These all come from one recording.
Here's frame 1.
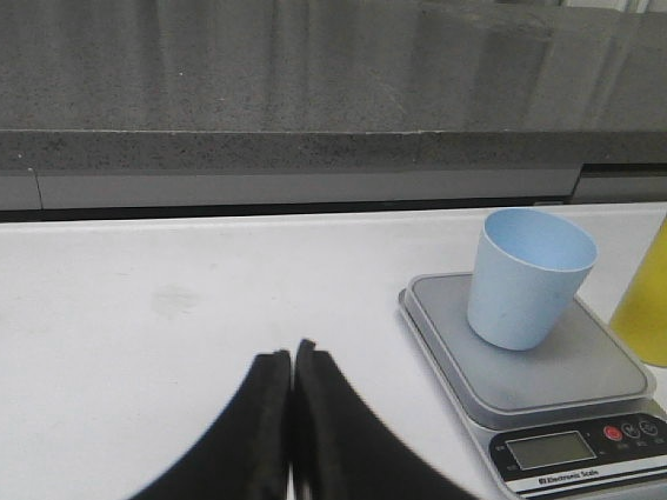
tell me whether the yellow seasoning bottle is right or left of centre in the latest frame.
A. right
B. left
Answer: A
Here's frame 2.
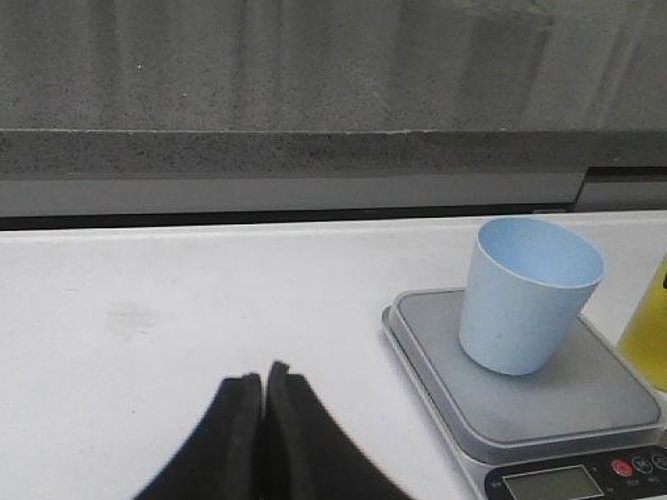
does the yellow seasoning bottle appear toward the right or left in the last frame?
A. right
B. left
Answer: A
